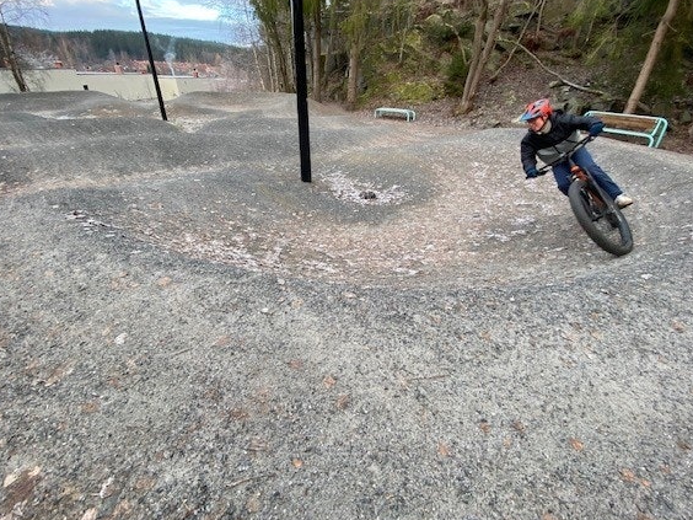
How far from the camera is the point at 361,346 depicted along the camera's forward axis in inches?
124

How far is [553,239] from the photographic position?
5786mm

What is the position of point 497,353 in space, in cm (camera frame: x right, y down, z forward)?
(126, 78, 306)

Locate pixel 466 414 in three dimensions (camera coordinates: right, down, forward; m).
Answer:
(0.85, 1.10, 2.61)

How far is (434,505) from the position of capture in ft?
6.96

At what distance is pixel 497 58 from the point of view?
62.5 feet

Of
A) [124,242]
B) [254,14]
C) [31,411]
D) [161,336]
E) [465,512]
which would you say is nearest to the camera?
[465,512]

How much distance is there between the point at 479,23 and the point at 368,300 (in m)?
16.0

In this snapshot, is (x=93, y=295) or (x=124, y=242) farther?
(x=124, y=242)

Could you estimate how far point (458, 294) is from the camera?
3768 millimetres

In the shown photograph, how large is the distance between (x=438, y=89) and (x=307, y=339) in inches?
783

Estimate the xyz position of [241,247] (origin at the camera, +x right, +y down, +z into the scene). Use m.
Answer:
(-1.68, -0.20, 5.77)

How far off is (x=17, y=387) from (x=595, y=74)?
19996 mm

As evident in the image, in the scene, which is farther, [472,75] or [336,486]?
[472,75]

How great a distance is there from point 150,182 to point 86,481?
645 centimetres

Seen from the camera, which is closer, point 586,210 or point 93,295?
point 93,295

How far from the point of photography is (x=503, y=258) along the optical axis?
5.37 meters

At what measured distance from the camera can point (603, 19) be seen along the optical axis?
1684cm

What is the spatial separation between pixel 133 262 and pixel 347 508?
3552mm

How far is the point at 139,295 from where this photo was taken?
370 centimetres

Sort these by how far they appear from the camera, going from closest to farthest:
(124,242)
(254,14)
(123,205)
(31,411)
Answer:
(31,411), (124,242), (123,205), (254,14)

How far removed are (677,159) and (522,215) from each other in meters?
4.34

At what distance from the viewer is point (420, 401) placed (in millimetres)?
2691
